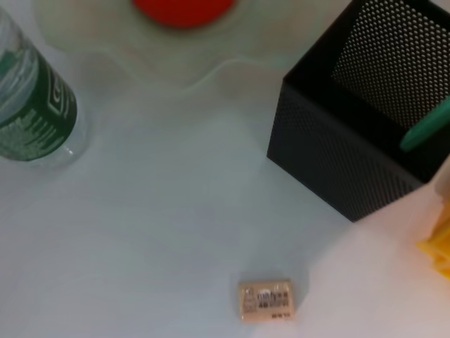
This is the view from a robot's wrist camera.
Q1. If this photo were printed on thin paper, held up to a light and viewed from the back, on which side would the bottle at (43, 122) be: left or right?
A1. right

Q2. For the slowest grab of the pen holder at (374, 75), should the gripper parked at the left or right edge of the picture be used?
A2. left

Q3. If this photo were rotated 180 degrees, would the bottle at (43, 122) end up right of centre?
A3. yes

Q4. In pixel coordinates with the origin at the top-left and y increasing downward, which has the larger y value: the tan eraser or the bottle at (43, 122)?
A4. the tan eraser

